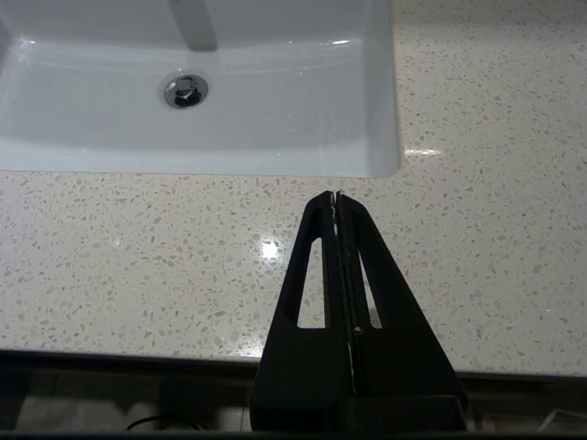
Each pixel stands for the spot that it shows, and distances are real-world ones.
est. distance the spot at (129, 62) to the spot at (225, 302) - 44cm
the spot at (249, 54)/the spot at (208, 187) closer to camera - the spot at (208, 187)
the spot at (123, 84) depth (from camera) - 51cm
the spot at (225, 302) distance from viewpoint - 21cm
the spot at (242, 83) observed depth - 49cm
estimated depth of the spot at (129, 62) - 52cm
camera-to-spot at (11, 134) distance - 47cm
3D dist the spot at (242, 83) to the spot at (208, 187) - 28cm
